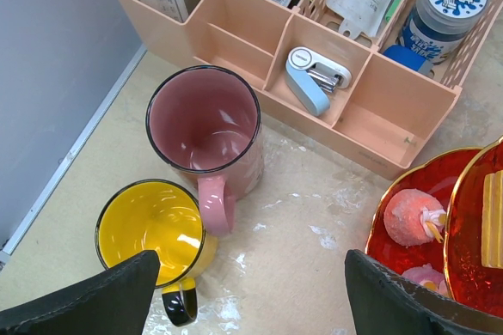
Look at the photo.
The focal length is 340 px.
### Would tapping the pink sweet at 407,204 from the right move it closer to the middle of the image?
yes

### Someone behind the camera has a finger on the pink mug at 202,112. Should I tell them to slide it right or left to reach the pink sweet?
right

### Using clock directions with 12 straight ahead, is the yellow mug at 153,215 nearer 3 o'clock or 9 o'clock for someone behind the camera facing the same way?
9 o'clock

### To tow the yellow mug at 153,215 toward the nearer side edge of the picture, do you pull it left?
yes

